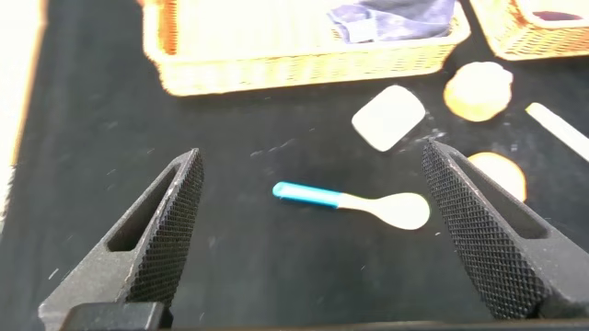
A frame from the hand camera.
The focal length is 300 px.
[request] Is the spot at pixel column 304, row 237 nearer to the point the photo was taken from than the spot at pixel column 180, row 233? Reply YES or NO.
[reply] NO.
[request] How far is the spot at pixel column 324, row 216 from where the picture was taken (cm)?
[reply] 34.4 centimeters.
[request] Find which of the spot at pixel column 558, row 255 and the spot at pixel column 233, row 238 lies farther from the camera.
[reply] The spot at pixel column 233, row 238.
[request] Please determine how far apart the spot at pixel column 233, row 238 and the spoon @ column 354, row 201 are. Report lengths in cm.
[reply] 14.4 centimeters.
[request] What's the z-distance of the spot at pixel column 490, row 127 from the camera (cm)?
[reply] 40.6 centimeters.
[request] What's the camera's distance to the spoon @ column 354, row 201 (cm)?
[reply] 34.4 centimeters.
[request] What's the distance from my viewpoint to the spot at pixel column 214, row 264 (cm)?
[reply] 31.7 centimeters.
